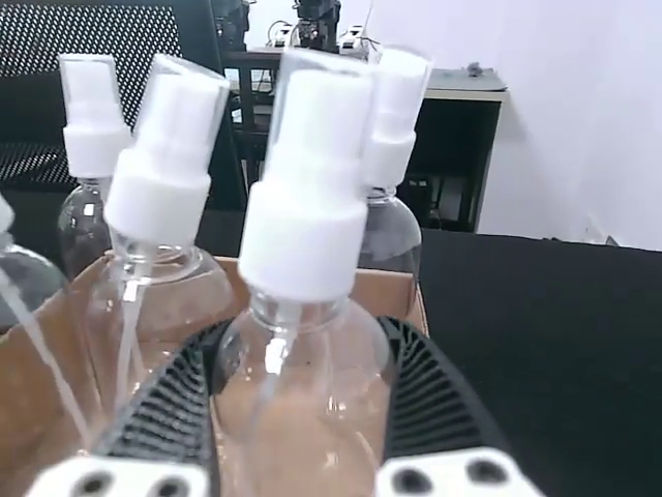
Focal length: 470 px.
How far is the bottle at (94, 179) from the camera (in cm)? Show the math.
Actual size: about 7.6 cm
Endpoints: (94, 55), (94, 260)
Apparent size = 260 - 55 = 205 px
Distance from the camera = focal length * actual size / apparent size = 470 * 7.6 / 205 = 17.4 cm
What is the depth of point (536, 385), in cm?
22.8
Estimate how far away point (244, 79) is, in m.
1.311
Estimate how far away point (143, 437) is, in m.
0.083
